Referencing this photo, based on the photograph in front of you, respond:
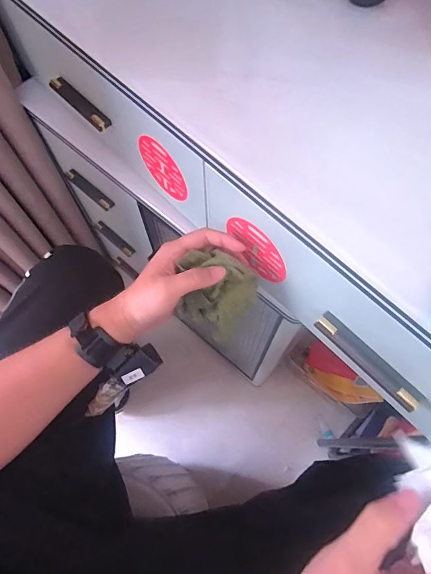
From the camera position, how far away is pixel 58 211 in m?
0.765

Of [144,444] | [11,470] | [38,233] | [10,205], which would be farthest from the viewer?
[144,444]

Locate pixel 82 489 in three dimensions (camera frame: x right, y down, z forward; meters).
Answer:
(-0.159, 0.243, 0.444)

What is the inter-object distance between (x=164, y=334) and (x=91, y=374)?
585 mm

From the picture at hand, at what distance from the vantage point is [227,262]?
389 millimetres

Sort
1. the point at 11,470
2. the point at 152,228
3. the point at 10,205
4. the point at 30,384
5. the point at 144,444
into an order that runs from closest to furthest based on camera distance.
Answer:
1. the point at 30,384
2. the point at 11,470
3. the point at 152,228
4. the point at 10,205
5. the point at 144,444

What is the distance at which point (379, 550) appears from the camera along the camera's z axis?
0.227 meters

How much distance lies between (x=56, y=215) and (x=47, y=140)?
170 mm

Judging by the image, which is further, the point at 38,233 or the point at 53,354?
the point at 38,233

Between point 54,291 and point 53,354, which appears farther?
point 54,291

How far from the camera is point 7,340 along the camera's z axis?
18.15 inches

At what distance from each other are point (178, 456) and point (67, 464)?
0.513 meters

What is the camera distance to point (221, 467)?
35.47 inches

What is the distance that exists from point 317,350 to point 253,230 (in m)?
0.704

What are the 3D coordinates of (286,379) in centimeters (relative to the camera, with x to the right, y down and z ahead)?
(18.4, 24.1, 96.7)

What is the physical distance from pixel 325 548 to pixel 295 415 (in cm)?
71.8

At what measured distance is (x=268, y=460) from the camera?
899mm

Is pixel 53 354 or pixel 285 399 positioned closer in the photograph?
pixel 53 354

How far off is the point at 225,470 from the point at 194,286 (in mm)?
686

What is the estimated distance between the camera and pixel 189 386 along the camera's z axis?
3.211 feet

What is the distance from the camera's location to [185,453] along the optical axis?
92.3cm

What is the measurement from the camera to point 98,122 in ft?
1.559

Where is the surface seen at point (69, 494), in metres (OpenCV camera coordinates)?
(-0.171, 0.245, 0.436)
